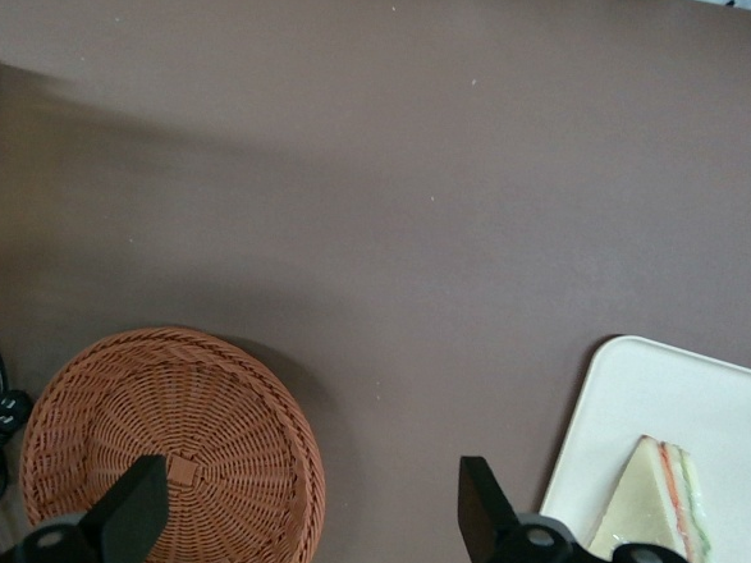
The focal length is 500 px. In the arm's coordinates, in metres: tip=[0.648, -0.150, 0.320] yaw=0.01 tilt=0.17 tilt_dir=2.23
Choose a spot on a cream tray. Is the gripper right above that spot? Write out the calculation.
Cream tray: at (656, 398)
Going straight down, the gripper lands at: (373, 344)
Gap right in the picture ≈ 0.262 m
Gap up in the picture ≈ -0.052 m
Picture right, in the arm's axes = (cos(yaw), sin(yaw)) = (cos(0.01), sin(0.01)) = (1.000, 0.010)
Picture up, in the arm's axes = (-sin(yaw), cos(yaw)) = (-0.010, 1.000)
Move = gap right * picture right + gap up * picture up = 0.262 * (1.000, 0.010) + (-0.052) * (-0.010, 1.000) = (0.263, -0.049) m
Target = tip + move = (0.648, -0.150) + (0.263, -0.049) = (0.911, -0.199) m
Length of the move = sqrt(0.263^2 + (-0.049)^2) = 0.268 m
Lined up (within 0.02 m)? 0.268 >= 0.02, so no
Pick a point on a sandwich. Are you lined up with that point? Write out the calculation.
Sandwich: at (656, 502)
Going straight down, the gripper lands at: (373, 344)
Gap right in the picture ≈ 0.257 m
Gap up in the picture ≈ -0.143 m
Picture right, in the arm's axes = (cos(yaw), sin(yaw)) = (cos(0.01), sin(0.01)) = (1.000, 0.010)
Picture up, in the arm's axes = (-sin(yaw), cos(yaw)) = (-0.010, 1.000)
Move = gap right * picture right + gap up * picture up = 0.257 * (1.000, 0.010) + (-0.143) * (-0.010, 1.000) = (0.258, -0.140) m
Target = tip + move = (0.648, -0.150) + (0.258, -0.140) = (0.906, -0.290) m
Length of the move = sqrt(0.258^2 + (-0.140)^2) = 0.294 m
Lined up (within 0.02 m)? 0.294 >= 0.02, so no
